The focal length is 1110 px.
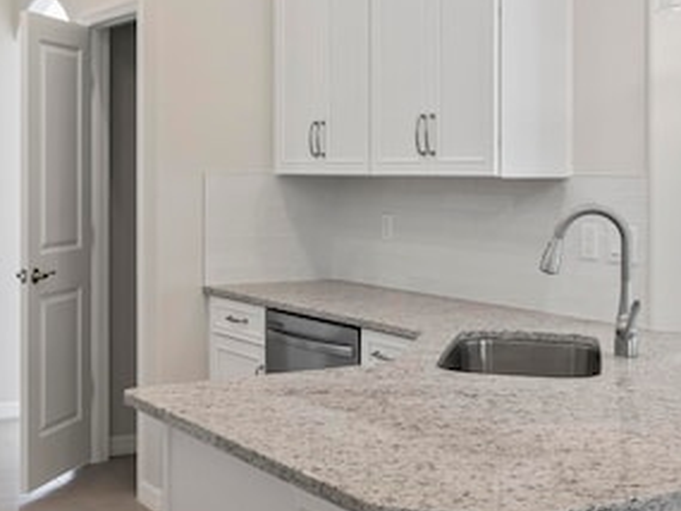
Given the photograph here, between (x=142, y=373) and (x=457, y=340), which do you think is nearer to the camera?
(x=457, y=340)

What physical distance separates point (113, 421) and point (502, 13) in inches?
118

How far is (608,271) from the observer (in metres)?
3.69

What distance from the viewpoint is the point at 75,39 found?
4.98m

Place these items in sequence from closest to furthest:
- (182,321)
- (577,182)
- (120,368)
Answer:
(577,182) < (182,321) < (120,368)

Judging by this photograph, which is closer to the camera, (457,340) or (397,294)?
(457,340)

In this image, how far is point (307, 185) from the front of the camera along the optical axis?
4.75 metres

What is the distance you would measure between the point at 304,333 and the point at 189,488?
1.64m

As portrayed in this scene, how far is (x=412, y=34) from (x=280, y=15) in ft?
2.71

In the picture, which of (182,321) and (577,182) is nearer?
(577,182)

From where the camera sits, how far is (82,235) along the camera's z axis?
5.17 m

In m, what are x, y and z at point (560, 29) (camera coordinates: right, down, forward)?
(0.73, -0.75, 3.72)

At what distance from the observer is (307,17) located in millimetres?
4424

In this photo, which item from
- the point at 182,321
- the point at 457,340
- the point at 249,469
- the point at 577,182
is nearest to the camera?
the point at 249,469

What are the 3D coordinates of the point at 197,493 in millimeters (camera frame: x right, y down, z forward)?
(-303, 496, 2376)

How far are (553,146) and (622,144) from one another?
220mm

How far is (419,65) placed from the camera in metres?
3.92

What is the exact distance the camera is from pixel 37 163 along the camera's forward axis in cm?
474

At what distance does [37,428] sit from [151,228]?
1.08 metres

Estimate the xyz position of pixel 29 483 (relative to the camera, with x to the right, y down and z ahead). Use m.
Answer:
(-1.31, 0.96, 4.72)

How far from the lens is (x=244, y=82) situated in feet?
14.9

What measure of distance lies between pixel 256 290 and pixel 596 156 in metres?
1.46

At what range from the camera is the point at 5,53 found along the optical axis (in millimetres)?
6096
